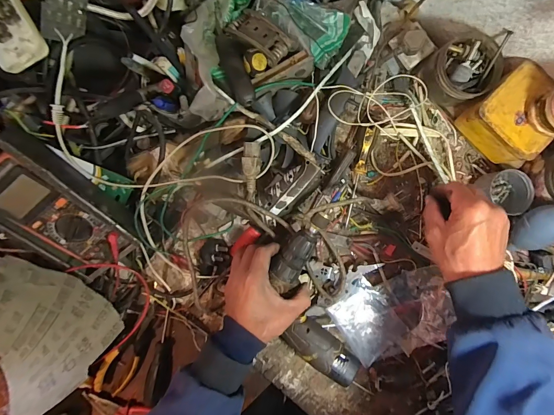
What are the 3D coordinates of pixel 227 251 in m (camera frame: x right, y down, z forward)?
(-0.072, 0.066, 0.482)

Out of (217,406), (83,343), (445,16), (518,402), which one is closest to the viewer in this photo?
(518,402)

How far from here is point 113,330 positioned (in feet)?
1.658

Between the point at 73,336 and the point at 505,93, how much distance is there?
714mm

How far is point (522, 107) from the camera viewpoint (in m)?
0.380

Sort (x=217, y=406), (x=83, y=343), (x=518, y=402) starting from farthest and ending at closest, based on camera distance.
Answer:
(x=83, y=343)
(x=217, y=406)
(x=518, y=402)

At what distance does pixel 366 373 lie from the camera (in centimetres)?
50.8

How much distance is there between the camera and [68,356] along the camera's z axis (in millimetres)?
509

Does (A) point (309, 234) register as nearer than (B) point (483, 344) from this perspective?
No

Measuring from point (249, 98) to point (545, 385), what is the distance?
1.385 feet

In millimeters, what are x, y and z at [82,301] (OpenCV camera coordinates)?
(-288, 140, 496)

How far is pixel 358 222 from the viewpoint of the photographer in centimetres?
49.4

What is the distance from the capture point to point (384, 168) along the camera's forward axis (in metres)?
0.490

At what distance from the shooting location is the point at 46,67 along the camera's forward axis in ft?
1.329

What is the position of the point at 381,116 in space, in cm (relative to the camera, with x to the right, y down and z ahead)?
(16.8, -14.5, 48.5)

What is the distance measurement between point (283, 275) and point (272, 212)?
89 millimetres

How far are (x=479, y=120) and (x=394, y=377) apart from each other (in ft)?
1.369

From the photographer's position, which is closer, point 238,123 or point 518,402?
point 518,402

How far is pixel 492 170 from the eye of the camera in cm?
47.0

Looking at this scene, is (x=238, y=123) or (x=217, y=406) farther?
(x=238, y=123)

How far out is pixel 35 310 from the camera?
1.663 feet

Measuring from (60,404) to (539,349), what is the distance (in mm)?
624

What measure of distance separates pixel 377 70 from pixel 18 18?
468 millimetres
